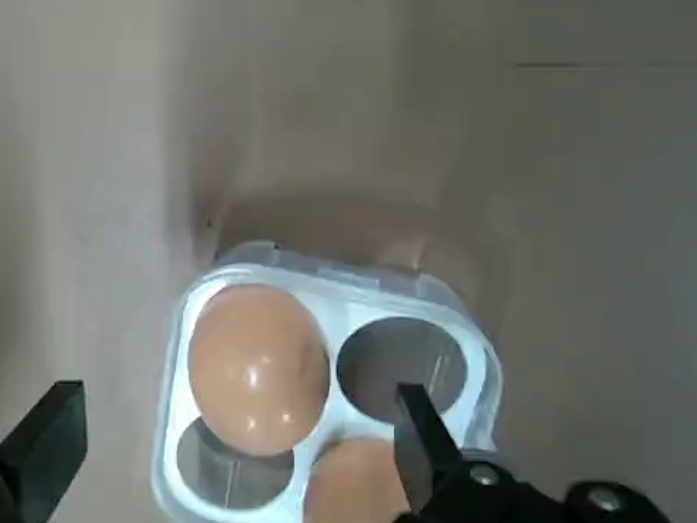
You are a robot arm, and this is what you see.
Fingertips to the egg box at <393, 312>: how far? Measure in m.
~0.049 metres

